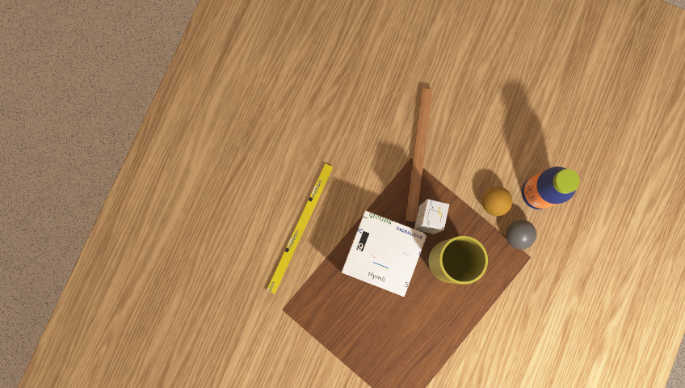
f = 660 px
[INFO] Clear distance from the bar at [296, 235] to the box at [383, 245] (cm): 6.9 cm
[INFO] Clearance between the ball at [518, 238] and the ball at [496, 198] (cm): 1.5 cm
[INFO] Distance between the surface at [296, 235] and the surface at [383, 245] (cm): 13.3 cm
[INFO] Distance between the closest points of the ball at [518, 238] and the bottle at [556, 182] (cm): 2.5 cm
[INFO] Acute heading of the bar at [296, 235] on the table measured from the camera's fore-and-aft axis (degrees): 23°
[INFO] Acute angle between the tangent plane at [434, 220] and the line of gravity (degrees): 90°
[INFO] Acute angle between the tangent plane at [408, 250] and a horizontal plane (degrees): 0°
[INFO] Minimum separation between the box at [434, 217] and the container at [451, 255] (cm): 1.4 cm
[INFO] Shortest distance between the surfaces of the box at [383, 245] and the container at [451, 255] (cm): 1.9 cm
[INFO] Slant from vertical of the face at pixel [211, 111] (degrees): 90°
